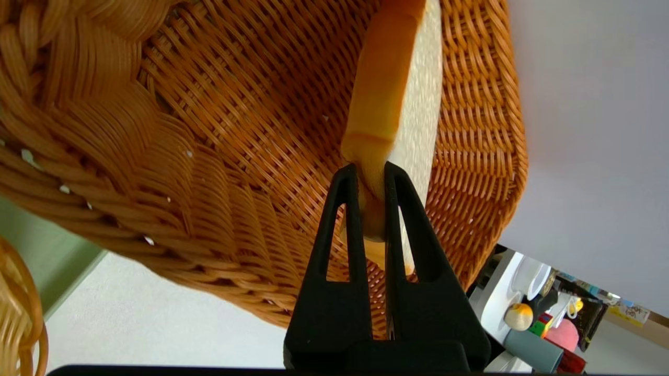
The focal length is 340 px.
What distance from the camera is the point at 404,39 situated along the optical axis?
0.392 feet

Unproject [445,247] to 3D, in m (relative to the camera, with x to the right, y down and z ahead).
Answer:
(0.089, 0.047, 0.280)

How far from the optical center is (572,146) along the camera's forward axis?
0.243m

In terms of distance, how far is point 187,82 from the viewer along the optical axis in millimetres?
159

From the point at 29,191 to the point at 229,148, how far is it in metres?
0.113

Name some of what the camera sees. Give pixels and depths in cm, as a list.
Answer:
- orange wicker basket (199,120): 17.1 cm

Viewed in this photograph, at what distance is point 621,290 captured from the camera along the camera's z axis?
1.160 feet

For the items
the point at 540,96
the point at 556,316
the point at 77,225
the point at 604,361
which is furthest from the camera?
the point at 604,361

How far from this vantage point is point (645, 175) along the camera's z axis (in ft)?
0.736

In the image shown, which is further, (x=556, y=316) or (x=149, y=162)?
(x=556, y=316)

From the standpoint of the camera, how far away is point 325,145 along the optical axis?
0.230 m

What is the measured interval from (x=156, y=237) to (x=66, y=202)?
0.075ft

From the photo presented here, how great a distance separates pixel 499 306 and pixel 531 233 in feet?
1.111

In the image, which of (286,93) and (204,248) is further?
(286,93)

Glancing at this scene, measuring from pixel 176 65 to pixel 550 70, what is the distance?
0.212m

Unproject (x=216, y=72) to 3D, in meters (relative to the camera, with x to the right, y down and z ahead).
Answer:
(-0.060, -0.059, 0.169)

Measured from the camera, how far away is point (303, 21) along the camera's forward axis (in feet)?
0.619

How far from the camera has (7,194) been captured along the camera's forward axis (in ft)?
0.242
